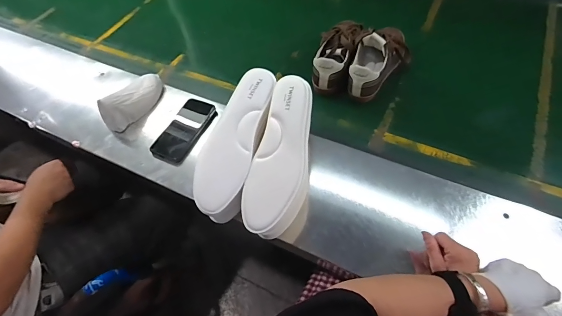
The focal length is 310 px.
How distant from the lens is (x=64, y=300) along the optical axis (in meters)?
0.719

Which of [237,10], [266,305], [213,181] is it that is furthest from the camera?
[266,305]

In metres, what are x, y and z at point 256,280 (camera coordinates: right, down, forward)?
(-0.094, 0.475, 1.200)

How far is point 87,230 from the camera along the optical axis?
76.0cm

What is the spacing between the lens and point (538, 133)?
0.644m

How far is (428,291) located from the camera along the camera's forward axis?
0.388 m

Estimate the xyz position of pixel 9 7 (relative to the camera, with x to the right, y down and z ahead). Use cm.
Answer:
(-110.0, -60.8, 124.8)

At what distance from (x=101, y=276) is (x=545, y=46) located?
1226mm

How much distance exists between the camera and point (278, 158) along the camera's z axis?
50.4cm

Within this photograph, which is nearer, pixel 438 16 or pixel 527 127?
pixel 527 127

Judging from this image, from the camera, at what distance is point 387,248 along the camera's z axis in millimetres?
532

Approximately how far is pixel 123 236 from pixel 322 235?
60.5 cm

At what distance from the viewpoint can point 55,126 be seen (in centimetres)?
73.4

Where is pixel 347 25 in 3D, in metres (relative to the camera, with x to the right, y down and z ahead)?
(0.169, -0.334, 0.779)

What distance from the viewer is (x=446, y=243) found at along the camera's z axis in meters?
0.462

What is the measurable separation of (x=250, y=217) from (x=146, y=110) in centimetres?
41.6

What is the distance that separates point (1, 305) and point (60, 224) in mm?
233

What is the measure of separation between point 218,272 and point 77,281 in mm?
560

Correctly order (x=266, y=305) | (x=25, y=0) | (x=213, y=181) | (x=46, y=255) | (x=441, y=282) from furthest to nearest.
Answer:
(x=25, y=0) → (x=266, y=305) → (x=46, y=255) → (x=213, y=181) → (x=441, y=282)

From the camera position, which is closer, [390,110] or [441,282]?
[441,282]

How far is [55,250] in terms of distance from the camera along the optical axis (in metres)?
0.735

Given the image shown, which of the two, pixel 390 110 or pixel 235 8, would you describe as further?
pixel 235 8

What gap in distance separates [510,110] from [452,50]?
0.224 meters
